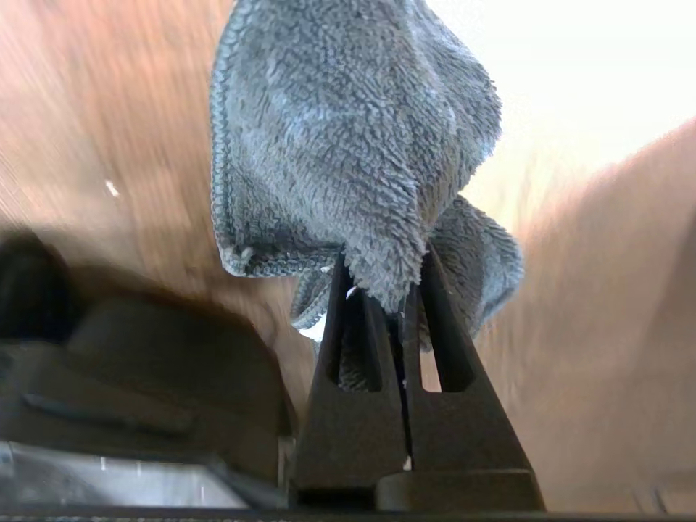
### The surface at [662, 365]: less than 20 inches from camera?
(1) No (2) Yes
1

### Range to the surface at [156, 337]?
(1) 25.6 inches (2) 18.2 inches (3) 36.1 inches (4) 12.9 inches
2

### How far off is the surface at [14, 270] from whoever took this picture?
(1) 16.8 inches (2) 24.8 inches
1

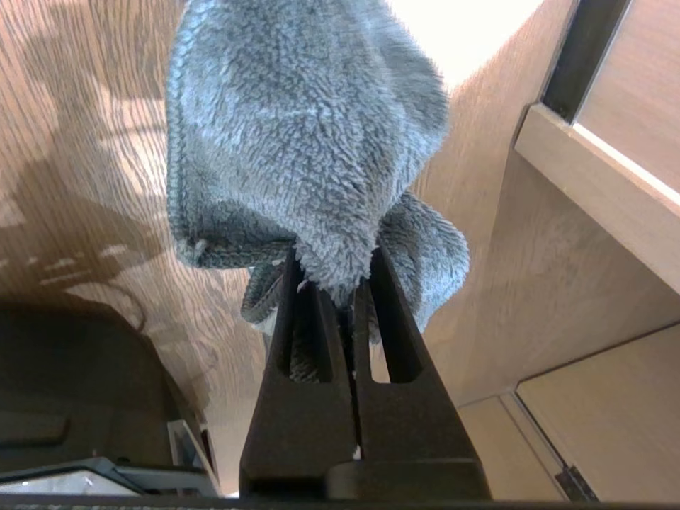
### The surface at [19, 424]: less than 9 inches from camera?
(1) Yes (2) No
2

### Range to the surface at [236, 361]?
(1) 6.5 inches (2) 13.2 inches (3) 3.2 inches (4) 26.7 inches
4

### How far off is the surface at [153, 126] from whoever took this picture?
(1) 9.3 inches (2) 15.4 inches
2

